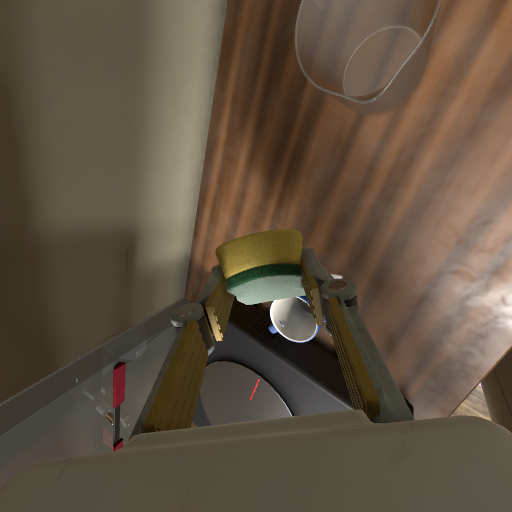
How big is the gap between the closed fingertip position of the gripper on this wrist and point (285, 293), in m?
0.053

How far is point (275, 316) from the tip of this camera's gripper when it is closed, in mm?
252

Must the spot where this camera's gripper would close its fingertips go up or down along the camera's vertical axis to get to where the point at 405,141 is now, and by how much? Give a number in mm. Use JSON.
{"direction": "up", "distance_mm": 171}

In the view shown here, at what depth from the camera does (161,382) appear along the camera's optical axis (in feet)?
0.293

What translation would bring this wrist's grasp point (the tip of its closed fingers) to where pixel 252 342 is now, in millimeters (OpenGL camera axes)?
(-12, -137, -282)

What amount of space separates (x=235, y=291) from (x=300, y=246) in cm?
5.3

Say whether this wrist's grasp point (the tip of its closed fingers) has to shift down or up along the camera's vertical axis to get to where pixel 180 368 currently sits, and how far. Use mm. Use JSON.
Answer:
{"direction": "down", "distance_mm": 25}

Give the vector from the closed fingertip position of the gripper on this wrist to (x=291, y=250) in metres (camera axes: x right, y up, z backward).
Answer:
(0.017, 0.021, 0.010)

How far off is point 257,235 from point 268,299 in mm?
87

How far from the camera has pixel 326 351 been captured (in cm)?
47.9

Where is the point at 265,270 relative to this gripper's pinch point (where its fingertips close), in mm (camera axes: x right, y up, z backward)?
(0, 9, 11)

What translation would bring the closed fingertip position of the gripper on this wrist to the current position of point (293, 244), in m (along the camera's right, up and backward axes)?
(0.018, 0.025, 0.009)

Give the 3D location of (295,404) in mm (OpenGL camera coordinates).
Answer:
(68, -255, -433)

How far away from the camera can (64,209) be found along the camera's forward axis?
358 millimetres

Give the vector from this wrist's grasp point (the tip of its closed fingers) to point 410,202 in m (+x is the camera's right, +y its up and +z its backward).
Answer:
(0.209, 0.092, -0.180)

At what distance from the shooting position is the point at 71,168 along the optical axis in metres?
0.344

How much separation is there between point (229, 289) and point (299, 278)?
0.046 meters

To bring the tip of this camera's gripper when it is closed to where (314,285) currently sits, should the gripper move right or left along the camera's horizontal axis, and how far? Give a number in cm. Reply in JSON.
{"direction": "right", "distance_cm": 2.4}

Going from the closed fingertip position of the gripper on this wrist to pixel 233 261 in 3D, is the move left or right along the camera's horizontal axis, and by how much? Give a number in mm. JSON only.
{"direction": "left", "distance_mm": 21}

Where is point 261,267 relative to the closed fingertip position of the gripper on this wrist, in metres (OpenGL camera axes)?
(-0.003, 0.011, 0.010)
